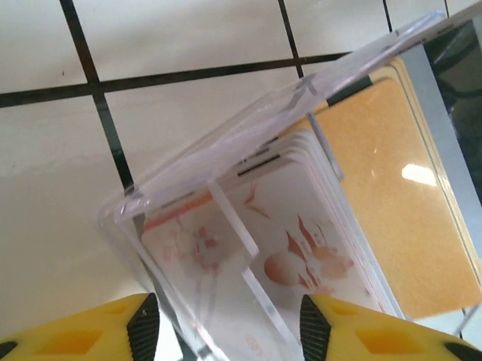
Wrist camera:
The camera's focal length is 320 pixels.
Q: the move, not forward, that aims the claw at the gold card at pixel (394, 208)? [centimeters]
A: 5.2 cm right, 2.4 cm up
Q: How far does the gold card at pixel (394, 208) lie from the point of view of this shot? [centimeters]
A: ~9.8 cm
